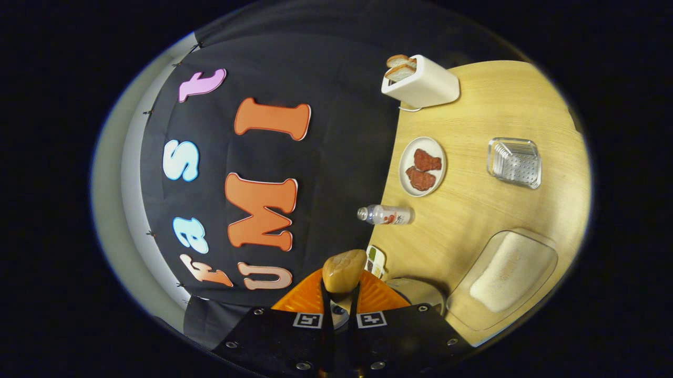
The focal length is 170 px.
1. How far from the camera would you say the wooden spoon at (344, 270) is?
Options: 29 mm | 52 mm | 16 mm | 94 mm
94 mm
2. At what distance from the camera does pixel (258, 235) appear?
Options: 646 mm | 375 mm | 218 mm
646 mm
3. Answer this for the image: pixel (273, 164) closer to the camera than the toaster at (420, 84)?
Options: No | Yes
No
4. what depth is the plate at (405, 170) at
Options: 954 mm | 566 mm
566 mm
5. At what distance from the camera does pixel (409, 83) appear?
Options: 1331 mm | 637 mm | 305 mm
305 mm
6. Which is closest to the camera between pixel (243, 180) and pixel (469, 150)?
Options: pixel (243, 180) | pixel (469, 150)
pixel (469, 150)
7. What's the depth of pixel (230, 174) in this frame?
Options: 551 mm | 941 mm
551 mm
